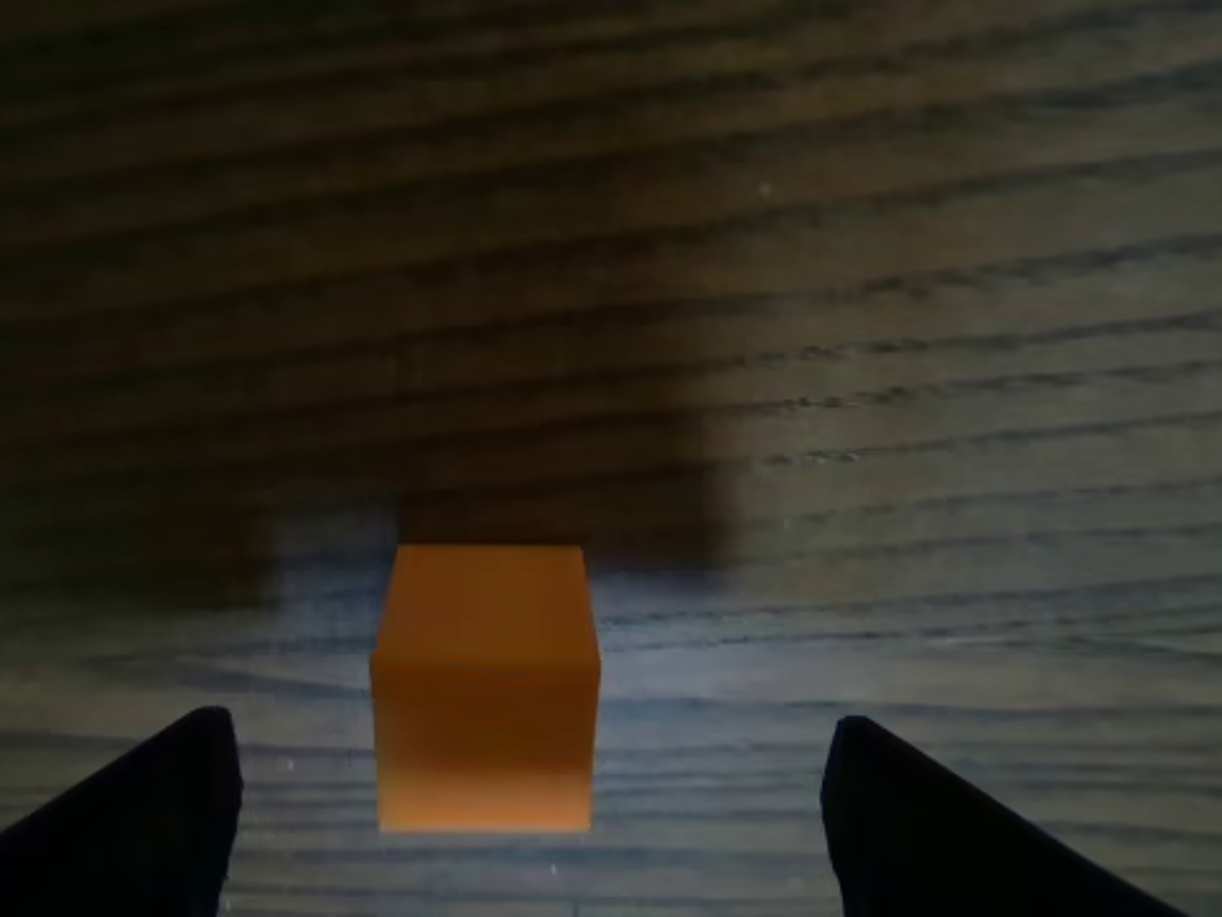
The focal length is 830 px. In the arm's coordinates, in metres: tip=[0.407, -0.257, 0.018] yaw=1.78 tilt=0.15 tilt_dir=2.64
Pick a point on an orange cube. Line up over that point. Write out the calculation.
Orange cube: pixel (487, 691)
Where the gripper would land: (523, 765)
Offset right in the picture: about -0.004 m
Offset up in the picture: about 0.012 m
Picture right, in the arm's axes = (cos(yaw), sin(yaw)) = (cos(1.78), sin(1.78)) = (-0.208, 0.978)
Picture up, in the arm's axes = (-sin(yaw), cos(yaw)) = (-0.978, -0.208)
Move = offset right * picture right + offset up * picture up = -0.004 * (-0.208, 0.978) + 0.012 * (-0.978, -0.208) = (-0.011, -0.006) m
Target = tip + move = (0.407, -0.257) + (-0.011, -0.006) = (0.396, -0.263) m
Length of the move = sqrt((-0.011)^2 + (-0.006)^2) = 0.013 m
Lined up before moving (within 0.02 m)? 0.013 < 0.02, so yes
